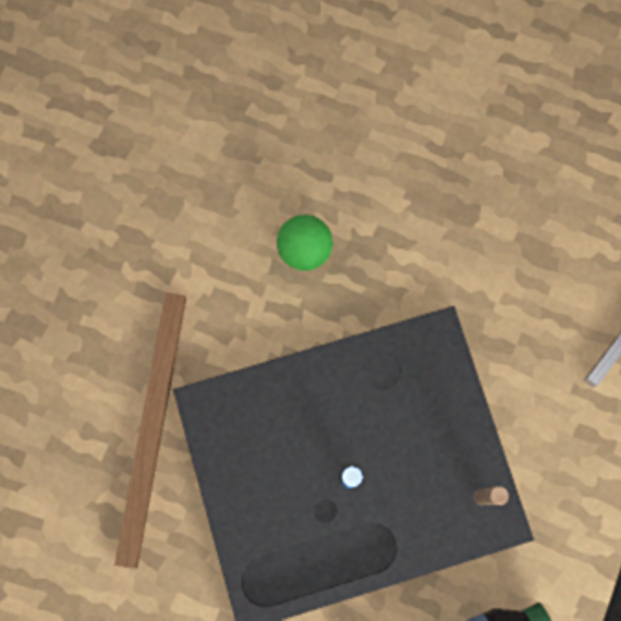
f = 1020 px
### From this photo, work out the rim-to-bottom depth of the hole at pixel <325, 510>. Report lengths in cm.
0.6

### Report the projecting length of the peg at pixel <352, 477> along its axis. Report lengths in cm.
4.5

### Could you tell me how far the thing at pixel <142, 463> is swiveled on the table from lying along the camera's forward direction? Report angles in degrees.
6

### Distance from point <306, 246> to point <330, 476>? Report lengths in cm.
16.7

